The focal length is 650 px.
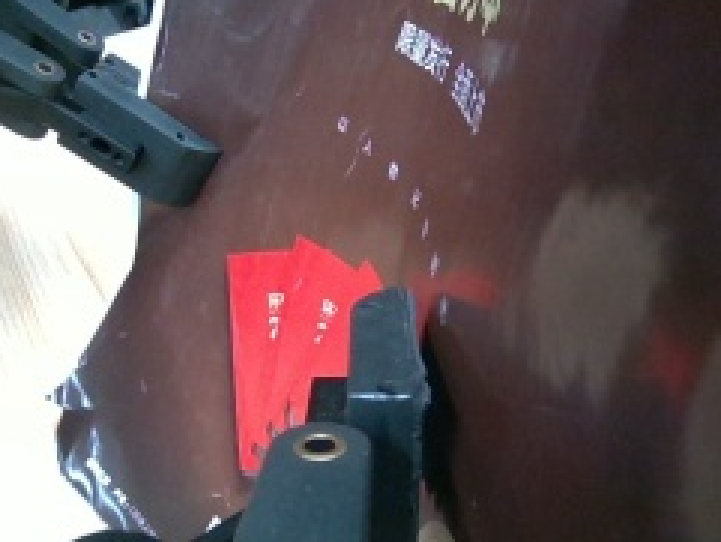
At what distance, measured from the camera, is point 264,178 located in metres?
0.172

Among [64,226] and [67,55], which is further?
[64,226]

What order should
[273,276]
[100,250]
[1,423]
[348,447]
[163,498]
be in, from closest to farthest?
[348,447]
[273,276]
[163,498]
[1,423]
[100,250]

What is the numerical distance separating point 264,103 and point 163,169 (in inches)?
1.36

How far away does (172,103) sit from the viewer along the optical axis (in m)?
0.189

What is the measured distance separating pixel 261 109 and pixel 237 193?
2.3 cm

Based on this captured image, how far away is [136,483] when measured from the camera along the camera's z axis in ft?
0.662

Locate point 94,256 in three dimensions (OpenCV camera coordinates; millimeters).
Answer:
(-113, -6, 280)

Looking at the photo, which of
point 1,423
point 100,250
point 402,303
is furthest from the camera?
point 100,250

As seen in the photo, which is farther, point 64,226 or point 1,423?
point 64,226

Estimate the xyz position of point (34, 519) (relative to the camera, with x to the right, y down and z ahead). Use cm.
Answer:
(-10.6, 8.1, 20.9)

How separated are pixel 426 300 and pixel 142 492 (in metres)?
0.145

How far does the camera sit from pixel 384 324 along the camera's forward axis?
0.092 m

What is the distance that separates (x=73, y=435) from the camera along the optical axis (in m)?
0.223

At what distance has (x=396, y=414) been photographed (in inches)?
2.99

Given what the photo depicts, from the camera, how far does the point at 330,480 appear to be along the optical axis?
6.3 cm

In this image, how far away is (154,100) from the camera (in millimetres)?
191

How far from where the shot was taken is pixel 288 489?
0.204ft

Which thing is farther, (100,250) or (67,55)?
(100,250)

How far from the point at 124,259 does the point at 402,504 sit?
0.751ft

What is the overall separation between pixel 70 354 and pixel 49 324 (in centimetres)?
1.8

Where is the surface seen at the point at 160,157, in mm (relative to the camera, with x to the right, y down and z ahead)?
(-54, -31, 180)

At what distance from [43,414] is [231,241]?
0.365ft
